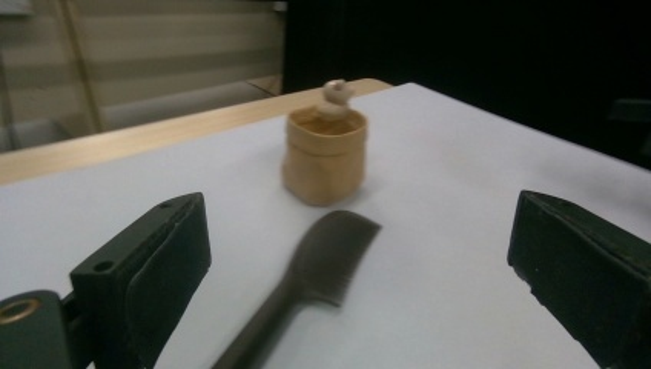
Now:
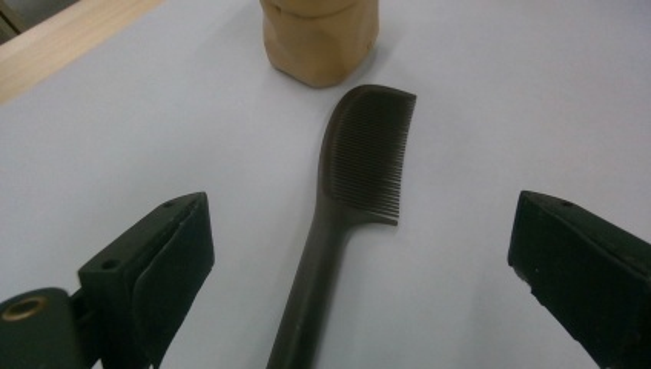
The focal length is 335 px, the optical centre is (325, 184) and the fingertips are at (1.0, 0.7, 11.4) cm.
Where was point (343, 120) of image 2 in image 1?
[321, 229]
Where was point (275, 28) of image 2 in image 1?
[290, 158]
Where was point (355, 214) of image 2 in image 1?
[310, 291]
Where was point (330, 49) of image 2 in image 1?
[323, 179]
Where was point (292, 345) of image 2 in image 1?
out of view
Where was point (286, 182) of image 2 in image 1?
[265, 260]
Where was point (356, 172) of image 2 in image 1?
[319, 264]
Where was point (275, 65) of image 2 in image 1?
[284, 183]
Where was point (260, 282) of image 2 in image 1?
[218, 324]
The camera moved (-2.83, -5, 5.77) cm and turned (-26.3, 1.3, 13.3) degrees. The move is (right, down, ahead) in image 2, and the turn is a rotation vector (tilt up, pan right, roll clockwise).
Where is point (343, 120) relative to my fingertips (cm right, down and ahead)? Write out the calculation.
Same point in image 1: (321, 229)
Lens distortion: small
Without the rotation = (321, 229) rotated by (26.3, -1.3, -13.3) degrees = (305, 73)
Disparity in y = 73 − 120 = -47 px
Pixels from centre = 73 − 184 = -111 px
Depth = (focal length × move down − pixels from centre × move ahead) ÷ disparity = (335 × (-5) − (-111) × 5.77) ÷ (-47) = (-1675 − (-640.47)) ÷ (-47) = -1034.53 ÷ (-47) = 22.0 cm
Right of the camera = (x − centre x) × depth ÷ focal length = (343 − 325) × 22.0 ÷ 335 = 1.2 cm
Down from the camera = (y − centre y) × depth ÷ focal length = (120 − 184) × 22.0 ÷ 335 = -4.2 cm
From the fingertips = (right, down, depth) − fingertips = (1.2, -4.2, 22.0) − (1.0, 0.7, 11.4) = (0.2, -4.9, 10.6) cm
Between the fingers? no
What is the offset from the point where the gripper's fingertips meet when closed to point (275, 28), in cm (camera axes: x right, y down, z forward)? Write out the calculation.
Same point in image 1: (290, 158)
Lens distortion: small
Without the rotation = (290, 158) rotated by (26.3, -1.3, -13.3) degrees = (251, -2)
Disparity in y = -2 − 28 = -30 px
Pixels from centre = -2 − 184 = -186 px
Depth = (focal length × move down − pixels from centre × move ahead) ÷ disparity = (335 × (-5) − (-186) × 5.77) ÷ (-30) = (-1675 − (-1073.22)) ÷ (-30) = -601.78 ÷ (-30) = 20.1 cm
Right of the camera = (x − centre x) × depth ÷ focal length = (275 − 325) × 20.1 ÷ 335 = -3.0 cm
Down from the camera = (y − centre y) × depth ÷ focal length = (28 − 184) × 20.1 ÷ 335 = -9.4 cm
From the fingertips = (right, down, depth) − fingertips = (-3.0, -9.4, 20.1) − (1.0, 0.7, 11.4) = (-4.0, -10.1, 8.7) cm
Between the fingers? no
